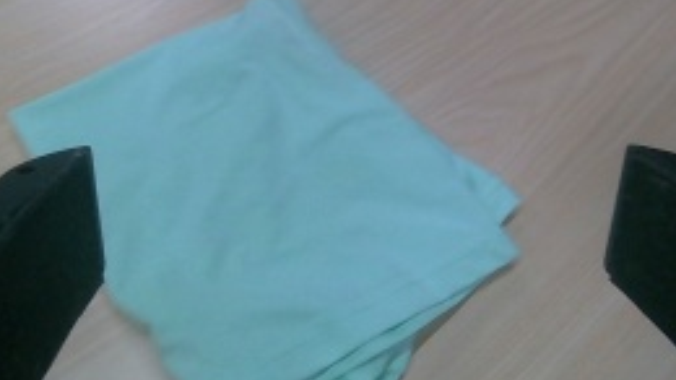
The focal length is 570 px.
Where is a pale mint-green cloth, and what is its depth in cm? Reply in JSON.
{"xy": [302, 219], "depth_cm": 26.2}
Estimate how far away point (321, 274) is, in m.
0.240
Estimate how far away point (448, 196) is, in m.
0.267
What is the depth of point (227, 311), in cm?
22.5
